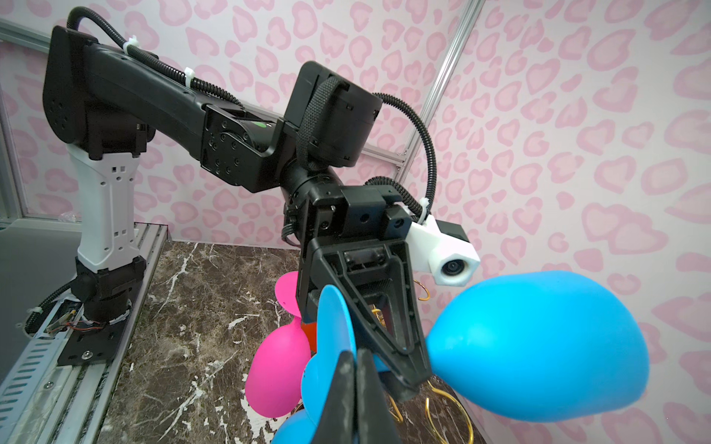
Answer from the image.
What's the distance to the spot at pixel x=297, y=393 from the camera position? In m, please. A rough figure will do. It's 0.33 m away.
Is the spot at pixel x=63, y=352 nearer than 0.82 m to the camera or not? yes
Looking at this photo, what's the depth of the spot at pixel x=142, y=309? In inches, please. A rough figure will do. 21 in or so.
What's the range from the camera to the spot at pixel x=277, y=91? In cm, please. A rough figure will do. 70 cm.
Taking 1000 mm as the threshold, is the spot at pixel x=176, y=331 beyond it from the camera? no
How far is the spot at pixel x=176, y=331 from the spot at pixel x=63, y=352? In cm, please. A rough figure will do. I'd say 16 cm.
